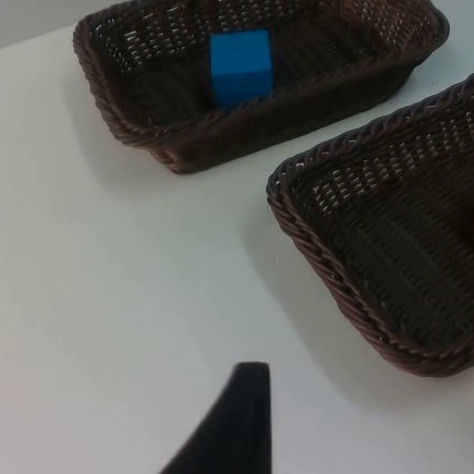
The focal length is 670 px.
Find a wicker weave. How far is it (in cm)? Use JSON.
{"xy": [377, 206], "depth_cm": 50.8}
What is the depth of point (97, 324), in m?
0.47
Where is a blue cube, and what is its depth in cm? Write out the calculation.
Location: (240, 55)
Edges: (212, 72), (271, 66)
Size in the image = sqrt((271 - 212)^2 + (72 - 66)^2) = 59 px
Real size: about 4.8 cm
Distance from the camera = focal length * real size / size in the image = 670 * 4.8 / 59 = 54.5 cm
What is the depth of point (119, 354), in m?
0.46
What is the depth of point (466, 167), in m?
0.53
